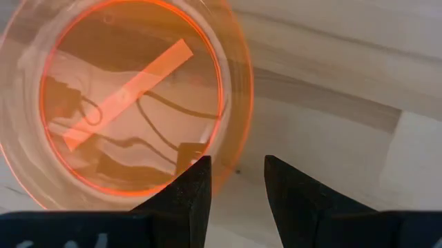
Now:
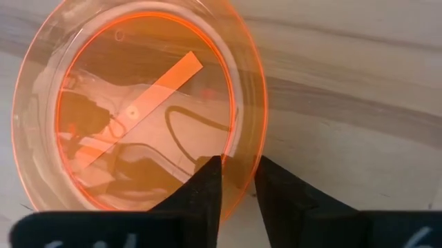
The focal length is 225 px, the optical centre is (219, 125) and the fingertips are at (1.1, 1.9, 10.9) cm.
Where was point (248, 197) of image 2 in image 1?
[231, 175]
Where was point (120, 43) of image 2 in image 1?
[109, 26]
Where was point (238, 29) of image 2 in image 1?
[228, 21]
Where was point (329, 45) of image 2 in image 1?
[306, 41]
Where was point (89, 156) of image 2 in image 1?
[75, 139]
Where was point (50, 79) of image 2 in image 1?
[34, 59]
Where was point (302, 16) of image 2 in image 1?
[286, 13]
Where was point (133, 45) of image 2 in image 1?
[122, 30]
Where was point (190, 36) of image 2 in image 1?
[181, 23]
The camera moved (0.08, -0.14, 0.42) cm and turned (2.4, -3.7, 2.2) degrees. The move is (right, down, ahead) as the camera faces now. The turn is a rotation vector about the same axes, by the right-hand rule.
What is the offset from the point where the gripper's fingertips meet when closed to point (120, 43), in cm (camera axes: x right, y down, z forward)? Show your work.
Match in image 1: (109, 26)
Lens distortion: small
Without the rotation = (109, 26) rotated by (-2.4, 3.7, -2.2) degrees = (125, 44)
Shift in x = 125 − 120 = 5 px, too small to triangulate
Depth by eye ≈ 13.6 cm
Right of the camera = (x − centre x) × depth ÷ focal length = (120 − 219) × 13.6 ÷ 225 = -6.0 cm
Down from the camera = (y − centre y) × depth ÷ focal length = (43 − 125) × 13.6 ÷ 225 = -5.0 cm
Offset = (right, down, depth) − fingertips = (-6.0, -5.0, 13.6) − (1.1, 1.9, 10.9) = (-7.1, -6.9, 2.7) cm
Between the fingers? no
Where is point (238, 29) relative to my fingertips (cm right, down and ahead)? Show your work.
Match in image 1: (228, 21)
Lens distortion: small
Without the rotation = (228, 21) rotated by (-2.4, 3.7, -2.2) degrees = (239, 31)
Shift in y = 31 − 29 = 2 px, too small to triangulate
Depth by eye ≈ 11.6 cm
Right of the camera = (x − centre x) × depth ÷ focal length = (238 − 219) × 11.6 ÷ 225 = 1.0 cm
Down from the camera = (y − centre y) × depth ÷ focal length = (29 − 125) × 11.6 ÷ 225 = -4.9 cm
Offset = (right, down, depth) − fingertips = (1.0, -4.9, 11.6) − (1.1, 1.9, 10.9) = (-0.1, -6.8, 0.7) cm
Between the fingers? no
